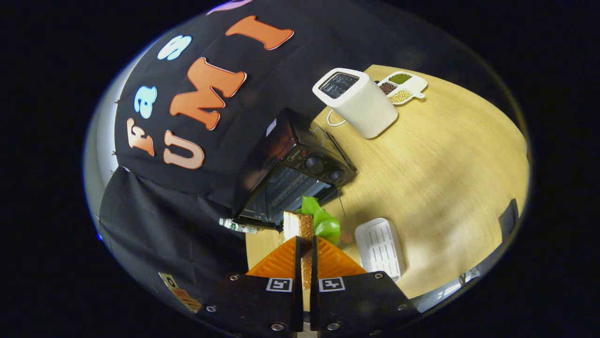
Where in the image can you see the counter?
(450, 159)

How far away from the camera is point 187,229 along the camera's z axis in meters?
0.672

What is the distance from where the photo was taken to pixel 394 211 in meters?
0.254

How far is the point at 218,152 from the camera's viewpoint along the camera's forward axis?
72.6 cm

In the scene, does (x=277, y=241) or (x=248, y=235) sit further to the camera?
(x=248, y=235)

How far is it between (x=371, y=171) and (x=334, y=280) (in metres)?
0.310

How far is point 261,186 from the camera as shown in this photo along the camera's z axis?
1.015 ft

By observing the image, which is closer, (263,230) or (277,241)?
(277,241)

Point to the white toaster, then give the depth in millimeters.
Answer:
(358, 101), 259 millimeters

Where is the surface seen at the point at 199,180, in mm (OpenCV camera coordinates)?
(-689, 37, 848)

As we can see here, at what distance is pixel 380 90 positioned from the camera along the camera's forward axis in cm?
25.0

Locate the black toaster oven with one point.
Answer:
(295, 179)

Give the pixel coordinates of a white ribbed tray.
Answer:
(380,246)

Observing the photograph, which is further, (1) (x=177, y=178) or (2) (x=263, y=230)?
(1) (x=177, y=178)

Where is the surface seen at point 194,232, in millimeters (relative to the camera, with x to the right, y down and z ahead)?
(-665, 400, 694)

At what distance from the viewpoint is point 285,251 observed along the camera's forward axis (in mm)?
112

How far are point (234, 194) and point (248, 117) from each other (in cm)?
40.5

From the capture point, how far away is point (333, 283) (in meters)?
0.063

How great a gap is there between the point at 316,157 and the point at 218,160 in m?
0.707

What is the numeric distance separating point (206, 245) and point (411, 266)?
979mm

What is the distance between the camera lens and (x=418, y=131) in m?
0.260

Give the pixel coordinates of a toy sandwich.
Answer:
(300, 226)
